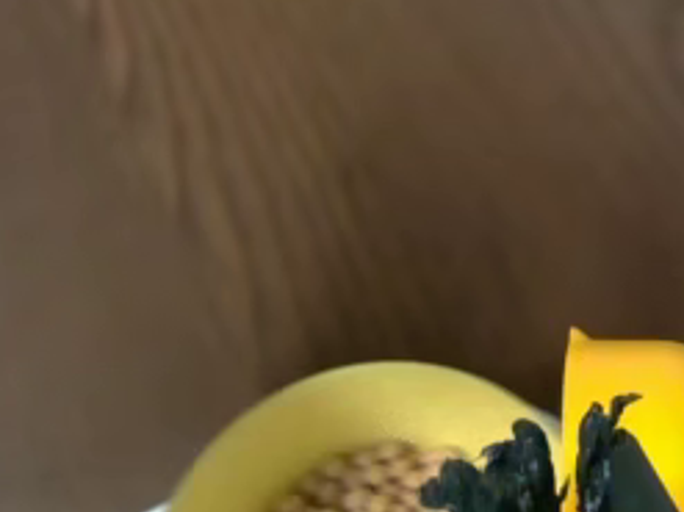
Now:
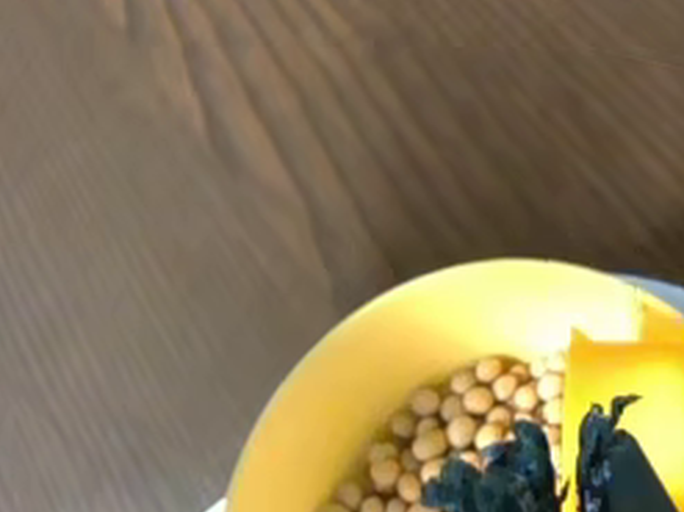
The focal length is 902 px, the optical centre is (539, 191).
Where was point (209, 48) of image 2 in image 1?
[195, 133]
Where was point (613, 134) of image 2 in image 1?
[523, 284]
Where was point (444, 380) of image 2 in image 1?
[352, 453]
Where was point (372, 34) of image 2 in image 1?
[341, 156]
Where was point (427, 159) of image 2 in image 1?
[366, 271]
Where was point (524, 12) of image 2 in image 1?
[472, 168]
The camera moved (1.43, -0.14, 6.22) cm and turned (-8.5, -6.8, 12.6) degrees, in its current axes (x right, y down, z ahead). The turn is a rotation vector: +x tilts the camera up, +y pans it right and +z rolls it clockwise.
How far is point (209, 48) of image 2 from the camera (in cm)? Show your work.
In image 1: (195, 133)
Lens distortion: small
With the camera's turn undone = (195, 133) rotated by (8.5, 6.8, -12.6) degrees = (290, 66)
Parallax in x = 290 - 209 = 81 px
Pixels from centre = 290 - 539 = -249 px
Depth = (focal length * move right - pixels from centre * move ahead) / parallax = (902 * 1.43 - (-249) * 6.22) / 81 = (1289.86 - (-1548.78)) / 81 = 2838.64 / 81 = 35.0 cm
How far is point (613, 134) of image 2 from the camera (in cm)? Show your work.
In image 1: (523, 284)
Lens distortion: small
With the camera's turn undone = (523, 284) rotated by (8.5, 6.8, -12.6) degrees = (636, 140)
Parallax in x = 636 - 613 = 23 px
Pixels from centre = 636 - 539 = 97 px
Depth = (focal length * move right - pixels from centre * move ahead) / parallax = (902 * 1.43 - 97 * 6.22) / 23 = (1289.86 - 603.34) / 23 = 686.52 / 23 = 29.8 cm
